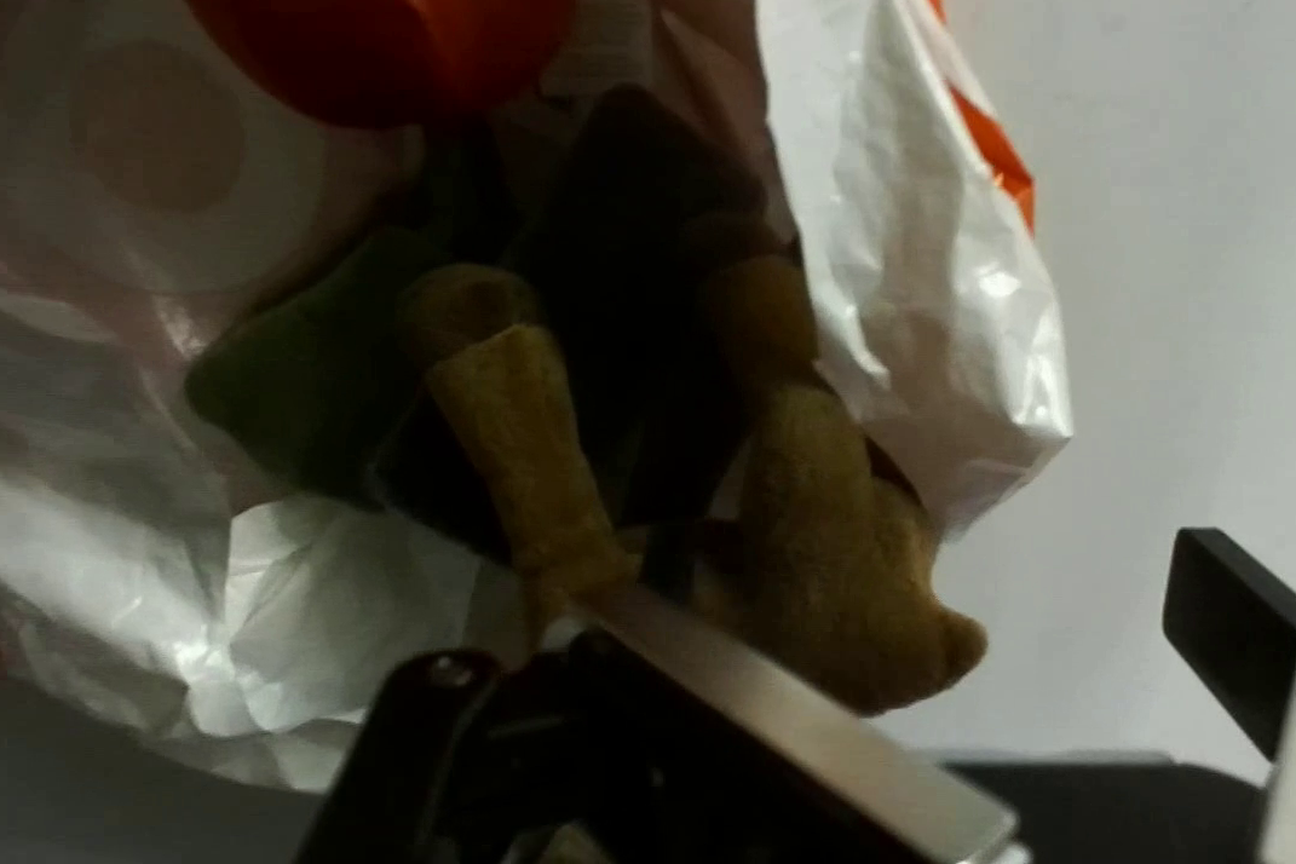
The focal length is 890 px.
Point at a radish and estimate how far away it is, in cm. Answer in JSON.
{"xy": [398, 52], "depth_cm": 18.1}
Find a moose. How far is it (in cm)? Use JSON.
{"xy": [822, 536], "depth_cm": 16.9}
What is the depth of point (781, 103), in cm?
16.0
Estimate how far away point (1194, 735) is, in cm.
34.9
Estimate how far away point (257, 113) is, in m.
0.249
